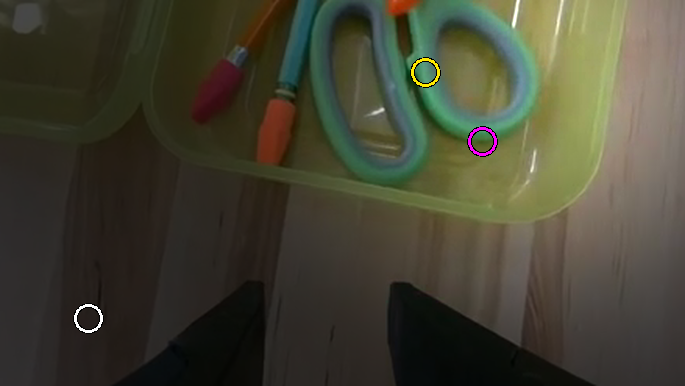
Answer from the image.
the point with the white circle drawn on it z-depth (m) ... 0.18
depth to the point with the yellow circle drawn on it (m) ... 0.18
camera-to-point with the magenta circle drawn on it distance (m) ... 0.18
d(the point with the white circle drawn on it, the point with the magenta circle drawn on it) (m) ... 0.16
